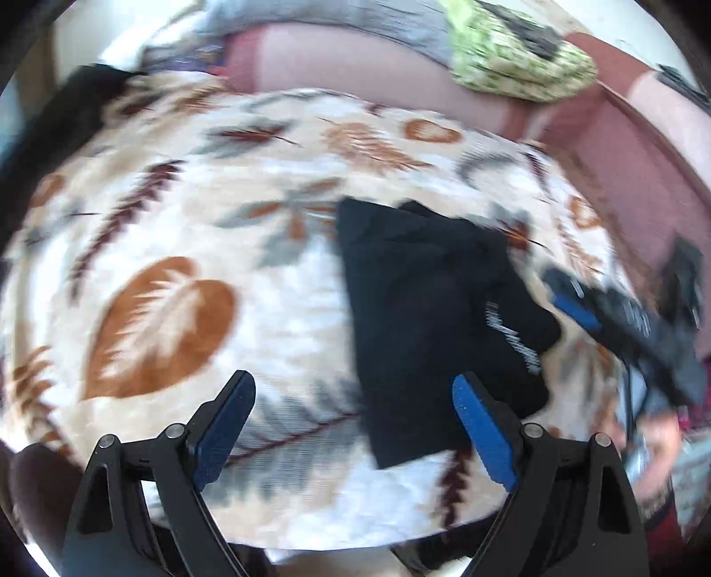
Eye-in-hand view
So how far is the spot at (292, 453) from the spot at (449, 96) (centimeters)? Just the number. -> 72.2
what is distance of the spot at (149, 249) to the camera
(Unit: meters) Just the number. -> 0.202
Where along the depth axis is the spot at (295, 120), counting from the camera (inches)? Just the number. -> 14.3
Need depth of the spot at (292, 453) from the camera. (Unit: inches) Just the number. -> 6.0
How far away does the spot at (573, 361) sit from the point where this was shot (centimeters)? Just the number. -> 22.6
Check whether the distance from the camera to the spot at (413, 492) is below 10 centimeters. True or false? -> False
